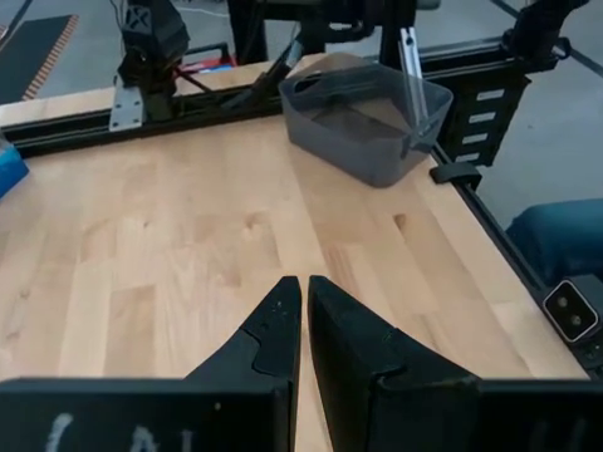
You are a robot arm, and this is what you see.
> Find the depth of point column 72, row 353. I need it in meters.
0.376 m
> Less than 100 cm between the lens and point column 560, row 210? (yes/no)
yes
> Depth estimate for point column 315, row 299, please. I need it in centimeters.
9.4 cm
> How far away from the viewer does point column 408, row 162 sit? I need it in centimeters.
52.7 cm
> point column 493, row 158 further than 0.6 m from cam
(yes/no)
yes
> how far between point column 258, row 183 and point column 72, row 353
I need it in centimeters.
29.2 cm
